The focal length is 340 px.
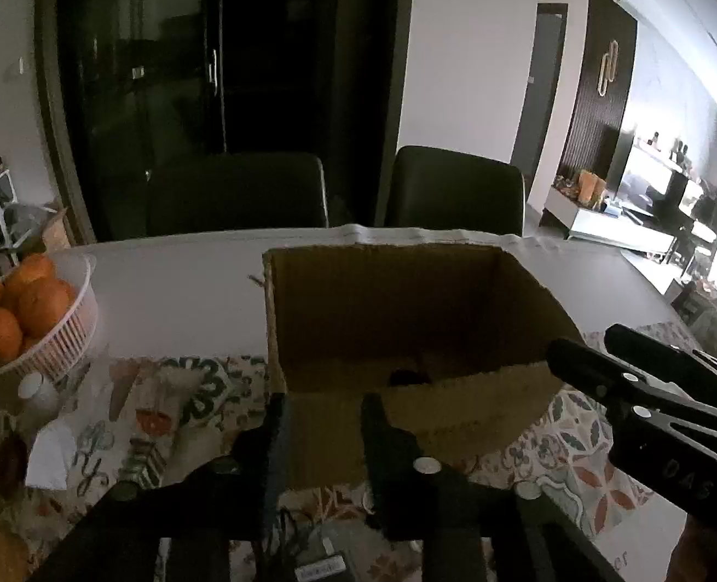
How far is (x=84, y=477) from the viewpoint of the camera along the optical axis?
6.37 inches

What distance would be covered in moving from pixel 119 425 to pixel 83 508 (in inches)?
3.22

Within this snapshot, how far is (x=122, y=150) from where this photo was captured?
3.821 feet

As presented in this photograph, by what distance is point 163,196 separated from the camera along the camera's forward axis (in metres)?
0.573

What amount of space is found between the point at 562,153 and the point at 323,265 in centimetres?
287.0

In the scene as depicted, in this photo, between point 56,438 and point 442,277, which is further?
point 442,277

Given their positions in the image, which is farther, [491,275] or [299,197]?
[299,197]

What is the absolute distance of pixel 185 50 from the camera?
97.0 cm

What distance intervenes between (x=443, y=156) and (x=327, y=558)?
0.824 meters

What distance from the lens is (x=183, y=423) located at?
0.285 m

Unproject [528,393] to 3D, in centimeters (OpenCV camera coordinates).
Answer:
(12.5, 7.1, 21.4)

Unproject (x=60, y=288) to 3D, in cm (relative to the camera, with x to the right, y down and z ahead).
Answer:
(-34.3, -1.2, 27.7)

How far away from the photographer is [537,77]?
2.366 meters

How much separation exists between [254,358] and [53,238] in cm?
150.6

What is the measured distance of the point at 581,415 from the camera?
34.0cm

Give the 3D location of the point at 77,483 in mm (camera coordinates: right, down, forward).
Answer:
(-211, 144, 156)

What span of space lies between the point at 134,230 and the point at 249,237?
1.317 meters

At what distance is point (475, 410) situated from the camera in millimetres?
208

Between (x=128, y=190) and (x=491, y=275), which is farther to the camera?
(x=128, y=190)

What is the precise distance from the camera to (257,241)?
1.816 ft

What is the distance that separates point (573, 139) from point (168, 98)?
2817 mm

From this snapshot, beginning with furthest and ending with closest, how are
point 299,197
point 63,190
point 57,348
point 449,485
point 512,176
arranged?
point 63,190, point 512,176, point 299,197, point 57,348, point 449,485

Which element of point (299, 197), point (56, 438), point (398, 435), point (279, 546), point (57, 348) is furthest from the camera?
point (299, 197)
